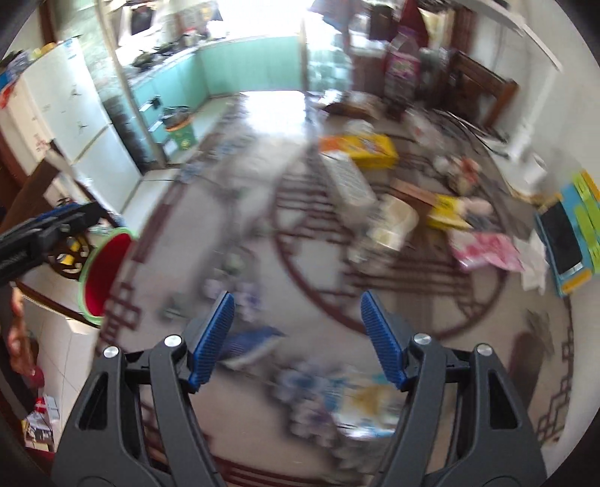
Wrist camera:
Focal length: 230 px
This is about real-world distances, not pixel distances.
| pixel <352, 232> to pixel <308, 180> straight line | 4.9 inches |
| line length pixel <300, 56> to pixel <363, 428> | 50.6 inches |
| pixel <363, 428> depth (from camera) | 6.9 inches |
| distance camera to pixel <308, 180> | 15.3 inches |
| pixel <300, 56> camera range | 34.4 inches |
| deeper of pixel <466, 93> and pixel <335, 218> | pixel <466, 93> |
| measured depth of pixel <344, 173> | 12.6 inches |
| camera range to pixel <352, 232> | 12.8 inches |
